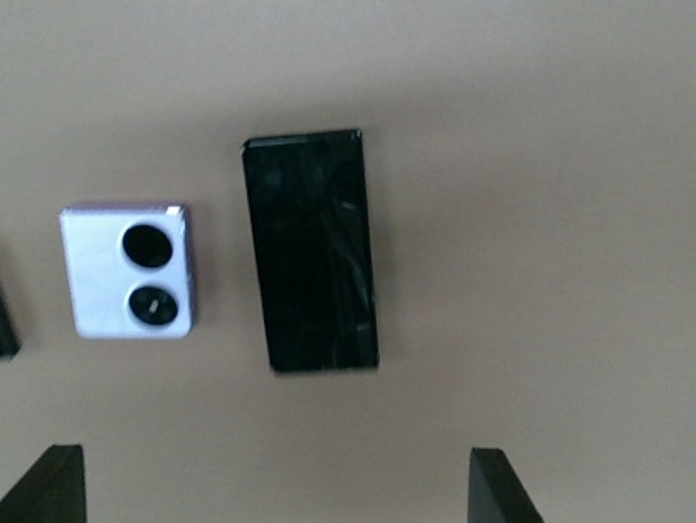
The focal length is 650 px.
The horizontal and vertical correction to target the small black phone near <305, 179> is 0.1cm to the right and 6.4cm up.
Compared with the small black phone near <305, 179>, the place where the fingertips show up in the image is lower.
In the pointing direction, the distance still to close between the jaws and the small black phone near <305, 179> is 22.5cm.
